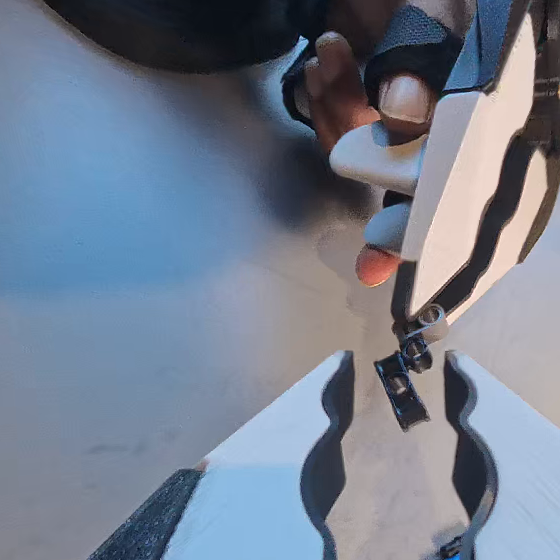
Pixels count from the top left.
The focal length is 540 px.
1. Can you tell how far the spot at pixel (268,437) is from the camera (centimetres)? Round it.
10 cm
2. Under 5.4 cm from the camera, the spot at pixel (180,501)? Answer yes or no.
No
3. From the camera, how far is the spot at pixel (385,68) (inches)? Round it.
7 in
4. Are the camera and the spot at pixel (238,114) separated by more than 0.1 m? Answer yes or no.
Yes
